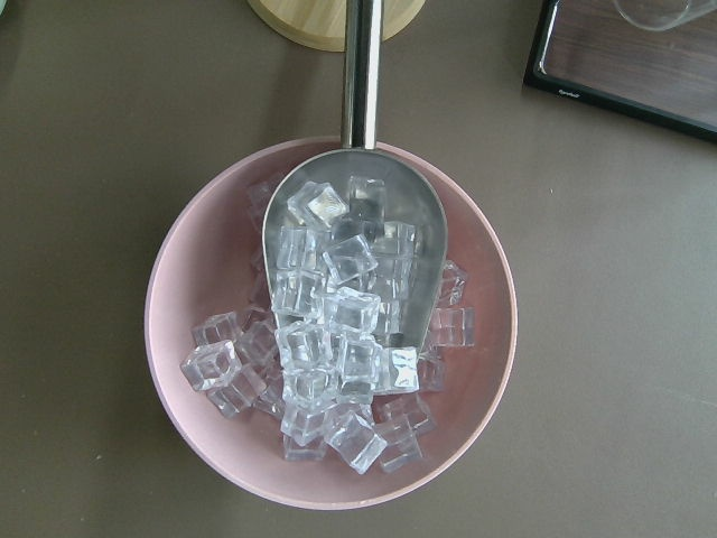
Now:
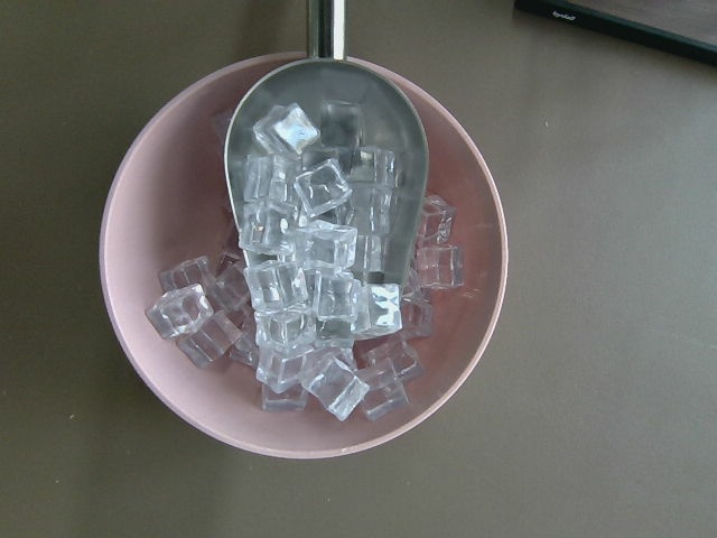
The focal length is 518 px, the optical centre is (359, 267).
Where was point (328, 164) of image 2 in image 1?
[356, 238]
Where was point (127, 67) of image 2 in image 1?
[165, 131]
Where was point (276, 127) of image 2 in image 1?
[310, 204]
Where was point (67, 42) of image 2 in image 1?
[111, 106]
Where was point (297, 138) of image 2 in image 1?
[328, 214]
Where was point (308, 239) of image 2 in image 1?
[335, 305]
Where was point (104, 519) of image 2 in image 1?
out of view
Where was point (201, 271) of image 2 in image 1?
[230, 326]
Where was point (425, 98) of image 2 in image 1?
[444, 179]
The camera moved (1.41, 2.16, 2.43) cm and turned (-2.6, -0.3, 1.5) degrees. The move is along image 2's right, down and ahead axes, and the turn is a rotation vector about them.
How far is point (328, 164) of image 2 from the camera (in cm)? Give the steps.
Same point in image 1: (356, 238)
Lens distortion: small
Without the rotation = (356, 238) rotated by (2.6, 0.3, -1.5) degrees = (358, 214)
Disparity in y = 214 - 164 = 50 px
Pixels from centre = 214 - 267 = -53 px
Depth = (focal length * move down - pixels from centre * move ahead) / disparity = (518 * 2.16 - (-53) * 2.43) / 50 = (1118.88 - (-128.79)) / 50 = 1247.67 / 50 = 25.0 cm
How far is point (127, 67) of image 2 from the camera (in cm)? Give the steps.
Same point in image 1: (165, 131)
Lens distortion: small
Without the rotation = (165, 131) rotated by (2.6, 0.3, -1.5) degrees = (162, 111)
Disparity in y = 111 - 67 = 44 px
Pixels from centre = 111 - 267 = -156 px
Depth = (focal length * move down - pixels from centre * move ahead) / disparity = (518 * 2.16 - (-156) * 2.43) / 44 = (1118.88 - (-379.08)) / 44 = 1497.96 / 44 = 34.0 cm
